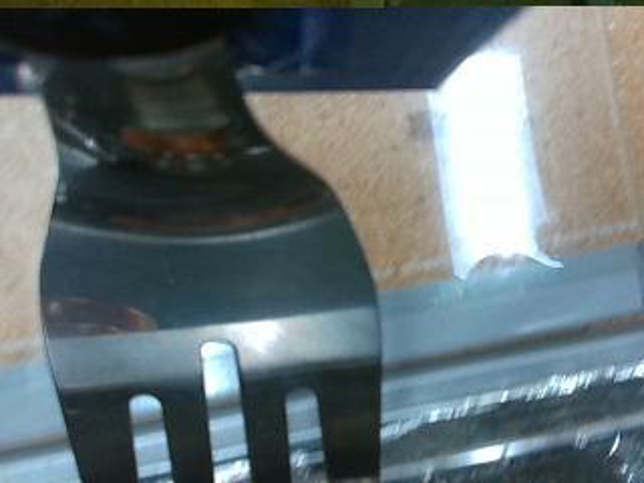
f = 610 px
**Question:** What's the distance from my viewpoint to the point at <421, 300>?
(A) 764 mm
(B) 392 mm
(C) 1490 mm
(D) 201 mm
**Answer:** (D)

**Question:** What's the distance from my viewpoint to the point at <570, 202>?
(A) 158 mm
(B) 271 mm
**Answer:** (B)

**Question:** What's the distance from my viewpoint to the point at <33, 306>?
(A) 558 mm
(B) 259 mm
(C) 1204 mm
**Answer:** (B)

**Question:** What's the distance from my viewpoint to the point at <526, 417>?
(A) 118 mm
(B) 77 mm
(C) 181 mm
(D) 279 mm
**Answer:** (C)

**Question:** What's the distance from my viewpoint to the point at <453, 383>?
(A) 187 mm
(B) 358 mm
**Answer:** (A)

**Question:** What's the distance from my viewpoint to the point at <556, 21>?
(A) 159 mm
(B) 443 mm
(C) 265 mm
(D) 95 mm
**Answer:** (C)

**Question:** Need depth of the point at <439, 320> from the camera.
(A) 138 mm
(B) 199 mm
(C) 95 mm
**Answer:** (B)

